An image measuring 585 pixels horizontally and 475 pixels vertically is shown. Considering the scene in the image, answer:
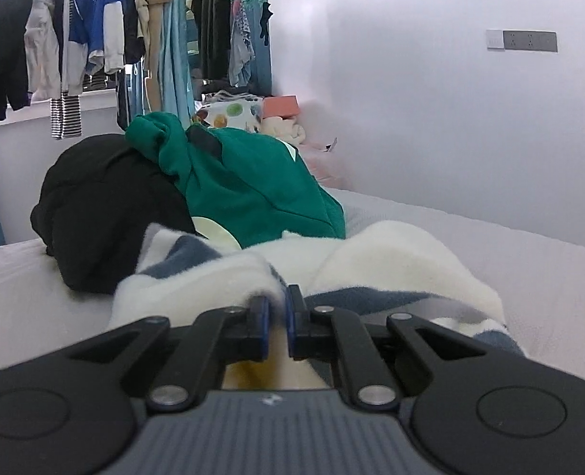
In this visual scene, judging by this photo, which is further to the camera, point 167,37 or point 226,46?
point 226,46

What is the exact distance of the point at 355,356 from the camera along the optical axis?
0.238 feet

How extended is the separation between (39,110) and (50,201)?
1.483m

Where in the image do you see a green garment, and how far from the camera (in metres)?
[254,180], 0.552 metres

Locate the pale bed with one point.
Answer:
(530, 257)

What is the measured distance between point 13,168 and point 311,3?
2.000 meters

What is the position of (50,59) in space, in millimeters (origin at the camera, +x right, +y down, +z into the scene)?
(-1054, -757, 1119)

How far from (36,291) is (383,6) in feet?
6.203

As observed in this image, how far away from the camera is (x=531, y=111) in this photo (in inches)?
46.45

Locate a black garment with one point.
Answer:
[110, 209]

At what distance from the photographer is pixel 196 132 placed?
522 millimetres

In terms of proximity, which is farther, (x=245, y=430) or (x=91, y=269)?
(x=91, y=269)

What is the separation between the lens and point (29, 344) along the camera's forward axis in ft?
1.144

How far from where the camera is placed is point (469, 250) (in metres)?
0.572

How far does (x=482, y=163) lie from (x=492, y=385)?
163.2 centimetres

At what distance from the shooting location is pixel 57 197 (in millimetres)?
470

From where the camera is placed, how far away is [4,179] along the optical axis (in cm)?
142.0

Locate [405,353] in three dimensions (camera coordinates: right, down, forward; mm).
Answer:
(27, 28, 78)

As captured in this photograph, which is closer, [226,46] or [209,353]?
[209,353]

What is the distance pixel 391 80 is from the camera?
5.304ft
